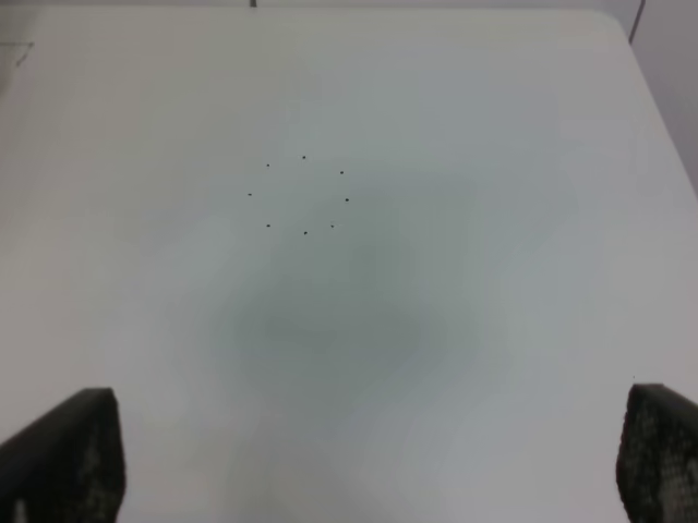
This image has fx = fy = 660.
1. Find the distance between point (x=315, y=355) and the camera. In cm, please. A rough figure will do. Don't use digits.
forty centimetres
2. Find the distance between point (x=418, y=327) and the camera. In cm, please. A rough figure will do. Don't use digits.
forty-two centimetres
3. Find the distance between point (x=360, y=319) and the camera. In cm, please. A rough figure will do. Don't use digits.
forty-two centimetres
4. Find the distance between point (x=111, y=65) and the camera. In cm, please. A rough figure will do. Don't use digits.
fifty-eight centimetres
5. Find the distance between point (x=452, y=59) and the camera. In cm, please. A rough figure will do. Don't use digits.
sixty-one centimetres
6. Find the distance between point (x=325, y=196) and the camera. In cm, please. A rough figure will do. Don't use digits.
forty-nine centimetres
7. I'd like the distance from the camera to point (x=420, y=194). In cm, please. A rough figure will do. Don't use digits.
forty-nine centimetres
